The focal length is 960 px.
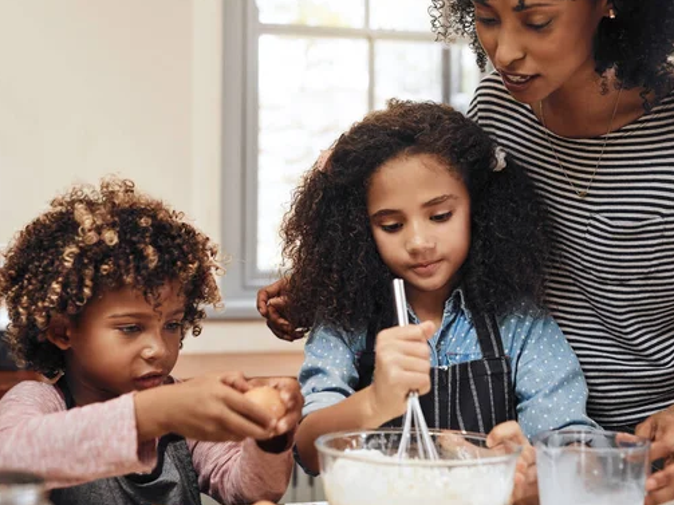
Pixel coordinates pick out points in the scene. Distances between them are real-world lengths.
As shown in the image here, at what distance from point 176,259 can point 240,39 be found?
4.65 ft

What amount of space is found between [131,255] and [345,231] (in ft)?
1.13

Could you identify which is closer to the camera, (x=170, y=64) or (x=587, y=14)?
(x=587, y=14)

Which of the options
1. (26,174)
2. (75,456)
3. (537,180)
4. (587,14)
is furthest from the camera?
(26,174)

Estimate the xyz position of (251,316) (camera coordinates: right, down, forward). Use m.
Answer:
(-0.24, 0.18, 2.69)

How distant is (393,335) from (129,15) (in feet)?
5.85

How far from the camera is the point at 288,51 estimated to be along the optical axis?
2.85 meters

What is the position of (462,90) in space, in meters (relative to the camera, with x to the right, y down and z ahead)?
(0.39, -0.51, 3.00)

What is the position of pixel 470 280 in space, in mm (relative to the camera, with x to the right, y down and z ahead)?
(212, 45, 1522)

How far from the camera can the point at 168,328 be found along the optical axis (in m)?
1.40

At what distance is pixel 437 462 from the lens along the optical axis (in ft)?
2.87

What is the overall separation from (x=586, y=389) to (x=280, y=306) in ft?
1.66

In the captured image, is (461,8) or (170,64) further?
(170,64)

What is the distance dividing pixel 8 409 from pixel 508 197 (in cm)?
80

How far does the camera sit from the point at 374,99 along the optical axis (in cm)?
294

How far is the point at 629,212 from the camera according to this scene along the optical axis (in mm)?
1433

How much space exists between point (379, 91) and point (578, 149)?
4.98 ft

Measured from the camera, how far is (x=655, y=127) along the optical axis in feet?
4.70

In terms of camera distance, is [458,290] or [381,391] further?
[458,290]

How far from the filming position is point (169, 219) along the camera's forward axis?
1.49 meters

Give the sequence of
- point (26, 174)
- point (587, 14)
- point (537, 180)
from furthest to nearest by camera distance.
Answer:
point (26, 174) → point (537, 180) → point (587, 14)

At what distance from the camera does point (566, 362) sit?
1457 millimetres

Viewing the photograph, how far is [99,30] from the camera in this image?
259 centimetres
